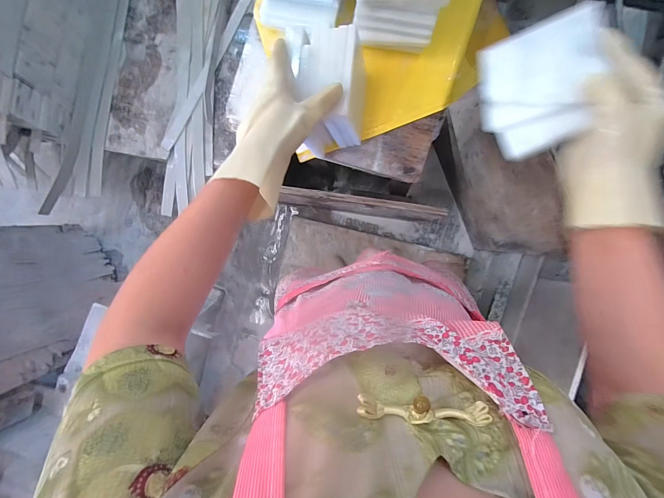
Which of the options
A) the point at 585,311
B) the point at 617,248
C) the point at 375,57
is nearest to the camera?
the point at 617,248

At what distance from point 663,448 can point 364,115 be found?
43.0cm

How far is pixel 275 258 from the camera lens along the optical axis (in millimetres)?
1274

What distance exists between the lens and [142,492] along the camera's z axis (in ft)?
0.488

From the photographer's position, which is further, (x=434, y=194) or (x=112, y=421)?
(x=434, y=194)

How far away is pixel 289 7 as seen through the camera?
0.413 m

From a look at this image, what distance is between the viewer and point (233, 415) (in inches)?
7.85

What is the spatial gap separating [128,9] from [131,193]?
679 millimetres

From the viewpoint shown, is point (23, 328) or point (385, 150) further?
point (23, 328)

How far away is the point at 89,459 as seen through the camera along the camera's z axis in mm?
157

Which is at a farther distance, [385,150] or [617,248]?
[385,150]

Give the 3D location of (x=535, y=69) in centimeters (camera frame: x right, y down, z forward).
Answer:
(20.9, -18.4, 31.5)

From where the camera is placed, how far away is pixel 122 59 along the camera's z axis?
1.080 metres

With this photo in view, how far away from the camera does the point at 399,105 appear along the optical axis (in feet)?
1.431

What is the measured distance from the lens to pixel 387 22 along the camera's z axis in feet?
1.243

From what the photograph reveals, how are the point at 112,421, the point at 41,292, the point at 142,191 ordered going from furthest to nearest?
the point at 142,191 → the point at 41,292 → the point at 112,421

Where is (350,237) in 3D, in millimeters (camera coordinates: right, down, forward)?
(74, -43, 1198)

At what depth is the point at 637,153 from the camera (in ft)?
0.849

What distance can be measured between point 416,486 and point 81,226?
1.709 meters

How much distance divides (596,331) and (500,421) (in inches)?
7.53

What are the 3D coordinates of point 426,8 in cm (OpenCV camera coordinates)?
(11.2, -28.3, 36.3)

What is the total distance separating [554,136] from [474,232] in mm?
838

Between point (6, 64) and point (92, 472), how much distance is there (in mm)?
1279
